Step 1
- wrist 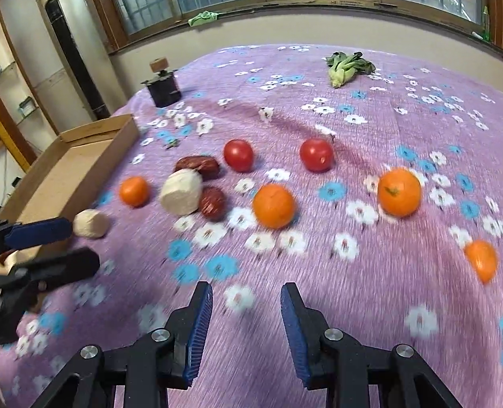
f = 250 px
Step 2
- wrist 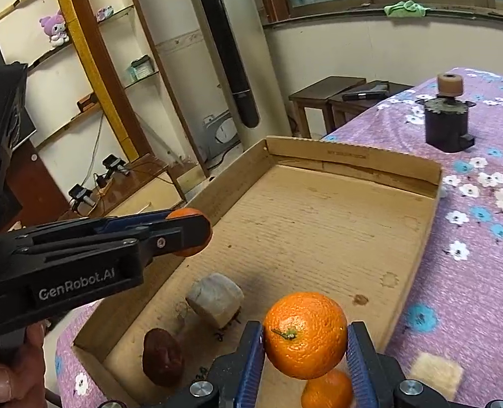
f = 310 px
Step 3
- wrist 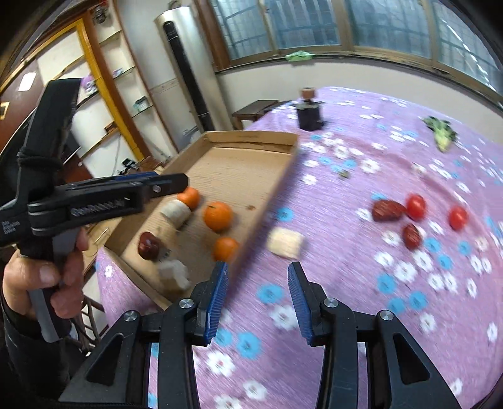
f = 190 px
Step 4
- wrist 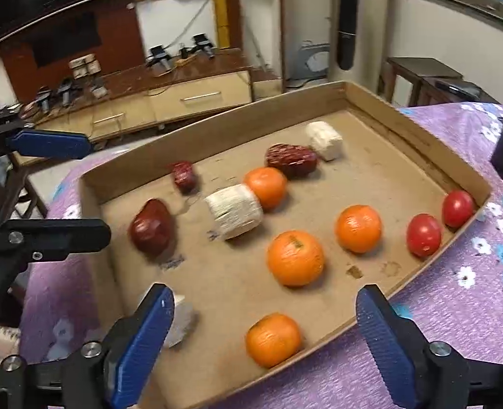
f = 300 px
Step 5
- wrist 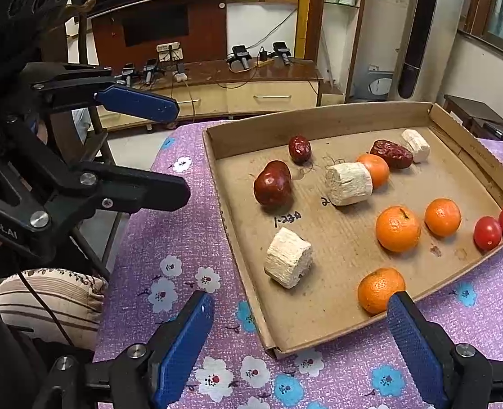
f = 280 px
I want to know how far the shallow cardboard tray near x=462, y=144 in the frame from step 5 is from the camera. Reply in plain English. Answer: About 26.3cm.
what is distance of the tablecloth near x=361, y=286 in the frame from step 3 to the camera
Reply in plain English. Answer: Roughly 15.7cm from the viewpoint.
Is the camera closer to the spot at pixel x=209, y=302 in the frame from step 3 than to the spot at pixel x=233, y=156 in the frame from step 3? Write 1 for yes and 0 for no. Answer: 1
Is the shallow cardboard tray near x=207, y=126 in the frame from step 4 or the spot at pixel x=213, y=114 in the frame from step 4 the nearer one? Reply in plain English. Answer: the shallow cardboard tray near x=207, y=126 in the frame from step 4
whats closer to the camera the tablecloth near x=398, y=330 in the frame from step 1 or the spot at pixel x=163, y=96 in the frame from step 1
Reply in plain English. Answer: The tablecloth near x=398, y=330 in the frame from step 1, it seems.
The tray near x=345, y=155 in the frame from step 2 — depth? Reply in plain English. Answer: It's 30.3cm away.
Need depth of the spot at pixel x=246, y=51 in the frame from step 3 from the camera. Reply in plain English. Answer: The camera is 144.6cm from the spot at pixel x=246, y=51 in the frame from step 3.
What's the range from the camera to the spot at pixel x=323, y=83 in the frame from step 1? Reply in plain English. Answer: Looks like 36.0cm.
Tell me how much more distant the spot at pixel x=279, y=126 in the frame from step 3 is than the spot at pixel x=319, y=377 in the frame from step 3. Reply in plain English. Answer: 28.2cm behind.
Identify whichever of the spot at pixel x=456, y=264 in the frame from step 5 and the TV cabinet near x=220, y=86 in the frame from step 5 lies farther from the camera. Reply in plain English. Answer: That would be the TV cabinet near x=220, y=86 in the frame from step 5.
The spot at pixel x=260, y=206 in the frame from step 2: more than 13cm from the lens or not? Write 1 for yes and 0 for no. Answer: 1
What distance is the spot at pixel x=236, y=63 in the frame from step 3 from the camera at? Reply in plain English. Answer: About 152.5cm from the camera.
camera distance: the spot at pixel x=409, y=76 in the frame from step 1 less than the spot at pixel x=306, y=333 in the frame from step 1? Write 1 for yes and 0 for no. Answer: 0
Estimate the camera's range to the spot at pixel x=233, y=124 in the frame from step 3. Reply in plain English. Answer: Maybe 207.0cm.
